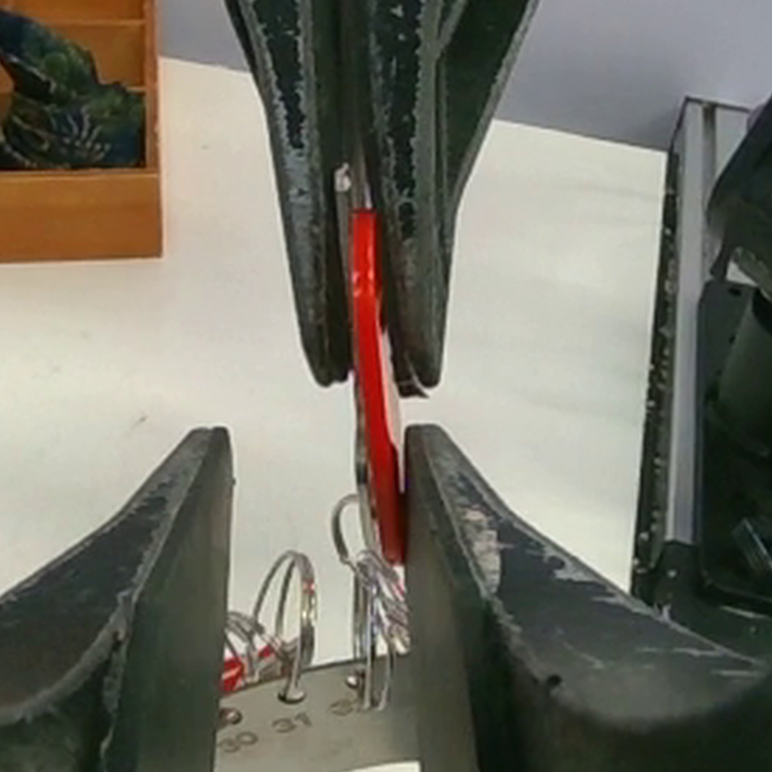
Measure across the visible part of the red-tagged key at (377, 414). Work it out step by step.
True span ≈ 4.6 cm
Endpoints: (358, 208), (392, 563)
Span in pixels = √((392 - 358)² + (563 - 208)²) = 357 px
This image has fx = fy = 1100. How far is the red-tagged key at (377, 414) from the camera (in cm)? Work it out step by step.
Distance from the camera = focal length × true span / span in pixels = 1100 × 4.6 / 357 = 14.2 cm
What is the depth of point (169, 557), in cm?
9.8
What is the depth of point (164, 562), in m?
0.096
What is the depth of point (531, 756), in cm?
6.1
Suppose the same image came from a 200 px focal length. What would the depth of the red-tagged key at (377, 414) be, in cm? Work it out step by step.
Distance from the camera = focal length × true span / span in pixels = 200 × 4.6 / 357 = 2.6 cm
